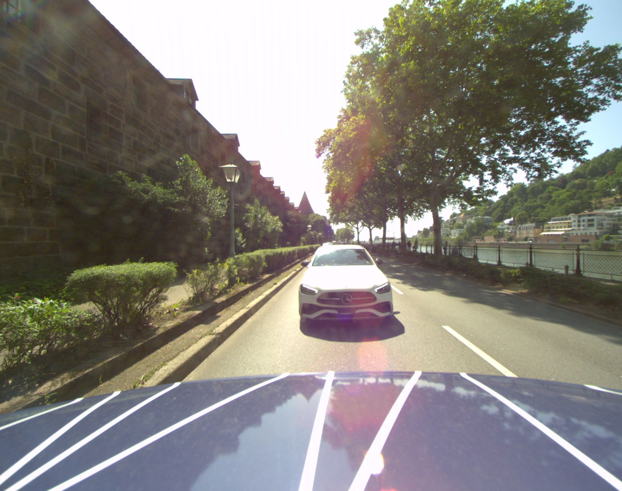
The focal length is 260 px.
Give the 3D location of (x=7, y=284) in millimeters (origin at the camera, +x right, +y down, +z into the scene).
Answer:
(-6146, 785, 5800)

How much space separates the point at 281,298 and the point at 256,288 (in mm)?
779

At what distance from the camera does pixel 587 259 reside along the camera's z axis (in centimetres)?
913

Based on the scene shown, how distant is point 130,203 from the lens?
865 centimetres

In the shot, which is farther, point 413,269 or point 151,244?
point 413,269

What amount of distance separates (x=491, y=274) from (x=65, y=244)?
14.0 m

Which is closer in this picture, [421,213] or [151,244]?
[151,244]

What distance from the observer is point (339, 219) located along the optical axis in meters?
77.0

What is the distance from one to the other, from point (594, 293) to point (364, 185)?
1381 inches

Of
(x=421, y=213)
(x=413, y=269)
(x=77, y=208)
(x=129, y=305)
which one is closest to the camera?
(x=129, y=305)

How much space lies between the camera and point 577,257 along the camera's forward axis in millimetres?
9590

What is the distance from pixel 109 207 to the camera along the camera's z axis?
27.9ft

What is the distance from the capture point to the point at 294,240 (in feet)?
131

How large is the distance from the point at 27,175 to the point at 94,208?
1.79m

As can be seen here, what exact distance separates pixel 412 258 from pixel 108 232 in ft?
56.7

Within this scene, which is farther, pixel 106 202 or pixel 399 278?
pixel 399 278

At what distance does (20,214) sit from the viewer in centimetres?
706

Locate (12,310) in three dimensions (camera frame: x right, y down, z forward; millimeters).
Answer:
(-5752, 1271, 5518)

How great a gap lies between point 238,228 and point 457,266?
1471 centimetres

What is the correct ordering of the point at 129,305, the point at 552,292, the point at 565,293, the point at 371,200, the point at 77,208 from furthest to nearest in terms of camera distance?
the point at 371,200
the point at 77,208
the point at 552,292
the point at 565,293
the point at 129,305

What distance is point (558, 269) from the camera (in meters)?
10.6

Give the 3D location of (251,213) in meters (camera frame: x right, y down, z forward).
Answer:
(-4.59, -2.53, 20.79)

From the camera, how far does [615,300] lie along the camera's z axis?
493cm
